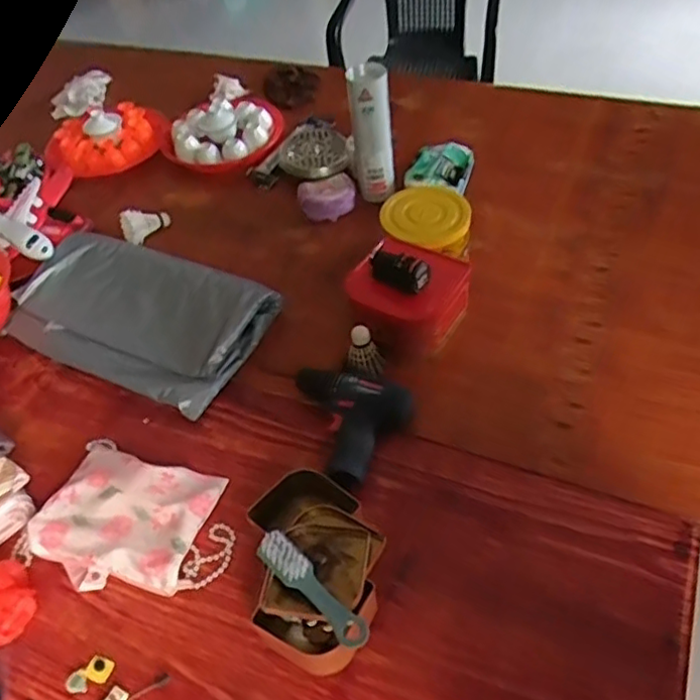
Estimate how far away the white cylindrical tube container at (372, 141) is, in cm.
108.8
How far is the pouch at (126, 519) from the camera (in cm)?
78.0
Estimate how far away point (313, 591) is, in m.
0.627
